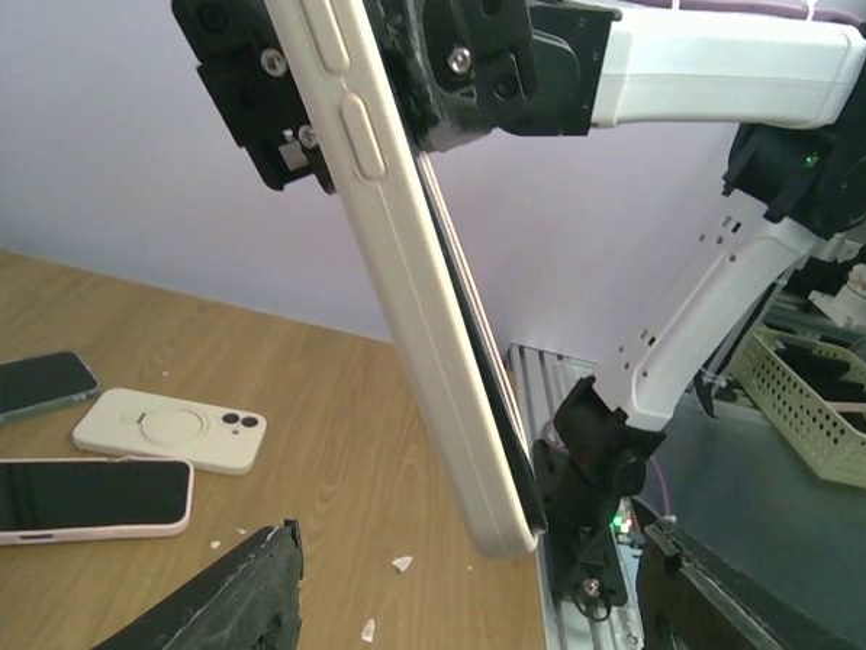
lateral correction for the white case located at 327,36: left
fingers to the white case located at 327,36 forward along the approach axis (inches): 0.5
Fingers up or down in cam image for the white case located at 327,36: up
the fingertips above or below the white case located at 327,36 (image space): below
